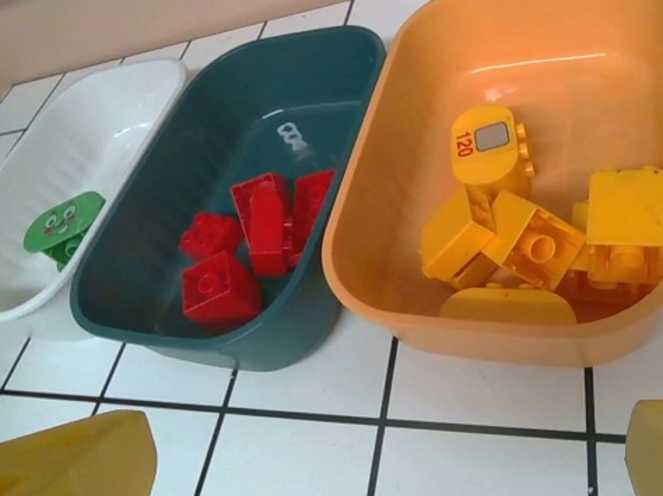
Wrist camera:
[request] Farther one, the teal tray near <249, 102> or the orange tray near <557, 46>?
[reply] the teal tray
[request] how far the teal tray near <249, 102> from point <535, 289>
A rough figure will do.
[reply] 29 centimetres
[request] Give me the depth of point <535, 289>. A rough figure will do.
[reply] 25 centimetres
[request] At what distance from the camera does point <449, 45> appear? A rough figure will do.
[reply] 37 centimetres
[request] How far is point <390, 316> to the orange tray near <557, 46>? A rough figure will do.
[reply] 24 centimetres
